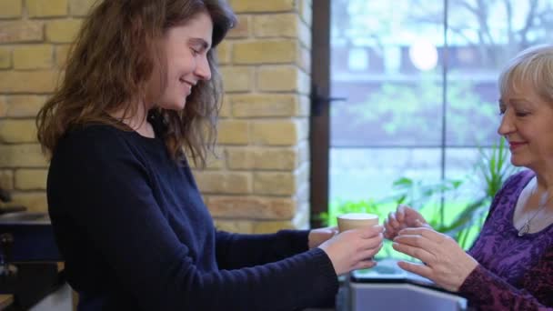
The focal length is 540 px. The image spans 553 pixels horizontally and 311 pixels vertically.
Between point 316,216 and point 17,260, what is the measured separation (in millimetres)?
1053

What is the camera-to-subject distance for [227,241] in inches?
54.1

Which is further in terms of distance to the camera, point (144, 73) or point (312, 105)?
point (312, 105)

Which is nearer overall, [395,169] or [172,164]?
[172,164]

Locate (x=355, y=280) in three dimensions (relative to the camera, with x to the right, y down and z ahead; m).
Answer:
(0.23, 0.37, 1.58)

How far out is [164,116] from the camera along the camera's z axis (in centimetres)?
128

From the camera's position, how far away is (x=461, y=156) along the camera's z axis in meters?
2.02

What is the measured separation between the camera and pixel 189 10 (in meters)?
1.05

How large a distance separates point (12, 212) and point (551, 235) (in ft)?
5.02

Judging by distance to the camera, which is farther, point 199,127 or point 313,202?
point 313,202

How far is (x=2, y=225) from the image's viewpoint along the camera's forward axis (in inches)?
56.3

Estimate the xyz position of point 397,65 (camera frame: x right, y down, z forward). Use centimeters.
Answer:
(45, -34, 203)

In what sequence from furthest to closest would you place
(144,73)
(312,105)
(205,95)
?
(312,105), (205,95), (144,73)

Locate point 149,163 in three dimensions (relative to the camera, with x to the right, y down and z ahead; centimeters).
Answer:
(-23, 1, 99)

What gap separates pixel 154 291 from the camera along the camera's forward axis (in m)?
0.87

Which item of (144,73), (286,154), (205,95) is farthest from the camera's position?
(286,154)

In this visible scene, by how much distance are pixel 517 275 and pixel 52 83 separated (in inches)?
57.7

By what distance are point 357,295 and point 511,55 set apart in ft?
3.51

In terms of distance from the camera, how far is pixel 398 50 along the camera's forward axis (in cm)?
202

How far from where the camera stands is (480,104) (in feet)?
6.52

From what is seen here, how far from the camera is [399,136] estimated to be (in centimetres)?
206

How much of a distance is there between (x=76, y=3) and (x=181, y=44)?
87cm

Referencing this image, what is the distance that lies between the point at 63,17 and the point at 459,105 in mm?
1418
